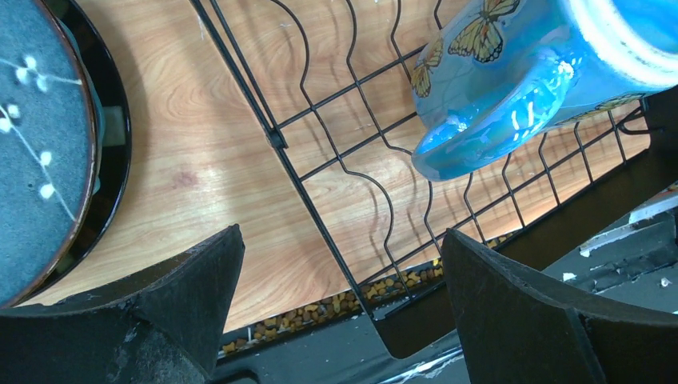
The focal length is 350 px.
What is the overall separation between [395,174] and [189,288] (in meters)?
0.194

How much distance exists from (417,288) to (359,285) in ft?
0.161

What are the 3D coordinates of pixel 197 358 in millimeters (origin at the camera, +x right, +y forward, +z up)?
(-44, 102, -49)

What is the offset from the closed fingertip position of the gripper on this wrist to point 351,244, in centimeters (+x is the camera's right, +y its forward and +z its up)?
(0.6, 11.6, -2.0)

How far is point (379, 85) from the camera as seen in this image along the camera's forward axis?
0.837 feet

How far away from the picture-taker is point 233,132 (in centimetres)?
23.8

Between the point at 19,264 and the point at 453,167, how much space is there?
21.6cm

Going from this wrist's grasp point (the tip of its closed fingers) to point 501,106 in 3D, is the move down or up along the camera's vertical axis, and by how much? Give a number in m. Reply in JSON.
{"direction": "up", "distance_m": 0.051}

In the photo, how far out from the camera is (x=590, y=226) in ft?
0.785

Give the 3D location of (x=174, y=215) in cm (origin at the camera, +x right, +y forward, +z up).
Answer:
(-11.7, 23.6, -1.4)

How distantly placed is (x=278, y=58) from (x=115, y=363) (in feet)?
0.704

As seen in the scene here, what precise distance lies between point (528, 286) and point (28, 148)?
0.232 meters

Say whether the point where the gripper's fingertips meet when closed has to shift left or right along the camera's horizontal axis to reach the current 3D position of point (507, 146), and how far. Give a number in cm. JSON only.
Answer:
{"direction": "right", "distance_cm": 6.3}

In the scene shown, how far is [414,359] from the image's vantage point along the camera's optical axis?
0.288 meters

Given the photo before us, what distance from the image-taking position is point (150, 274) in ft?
0.301

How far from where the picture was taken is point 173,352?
87 millimetres

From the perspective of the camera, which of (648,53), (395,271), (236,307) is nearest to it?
(648,53)

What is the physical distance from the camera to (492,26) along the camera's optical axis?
0.152 m

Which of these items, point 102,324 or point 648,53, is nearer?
point 102,324

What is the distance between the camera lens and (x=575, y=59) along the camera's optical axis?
125 mm

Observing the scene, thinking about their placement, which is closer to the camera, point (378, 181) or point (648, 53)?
point (648, 53)

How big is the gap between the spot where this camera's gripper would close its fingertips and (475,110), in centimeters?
9.2

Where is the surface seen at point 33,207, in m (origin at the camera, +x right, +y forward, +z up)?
(-0.161, 0.176, -0.006)

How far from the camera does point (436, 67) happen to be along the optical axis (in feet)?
0.652

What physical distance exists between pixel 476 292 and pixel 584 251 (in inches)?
10.59

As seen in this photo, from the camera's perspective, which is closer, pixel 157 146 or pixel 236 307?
pixel 157 146

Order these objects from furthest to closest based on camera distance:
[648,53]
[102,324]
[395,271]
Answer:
[395,271]
[648,53]
[102,324]
